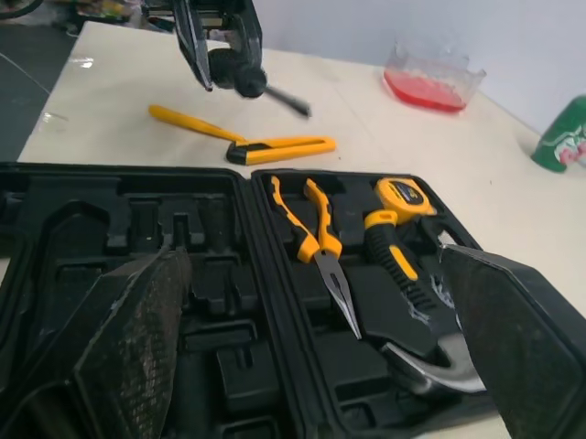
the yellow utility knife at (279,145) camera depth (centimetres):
40
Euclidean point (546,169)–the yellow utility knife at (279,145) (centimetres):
43
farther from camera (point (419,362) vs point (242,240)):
point (242,240)
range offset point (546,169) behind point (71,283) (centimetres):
33
